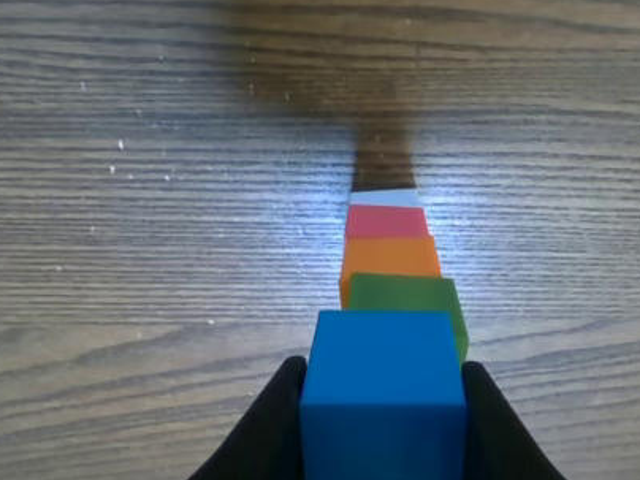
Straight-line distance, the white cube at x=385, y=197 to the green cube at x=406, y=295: 3.1 inches.
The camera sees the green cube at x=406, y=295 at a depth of 4.7 inches.
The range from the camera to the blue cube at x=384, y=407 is 3.1 inches.
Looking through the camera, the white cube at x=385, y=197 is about 7.6 inches away.
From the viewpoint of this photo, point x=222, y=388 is 9.7 inches away.
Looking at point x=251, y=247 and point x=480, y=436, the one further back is point x=251, y=247.
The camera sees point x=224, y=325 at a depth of 9.1 inches.
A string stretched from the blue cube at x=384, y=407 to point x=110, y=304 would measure 7.2 inches.
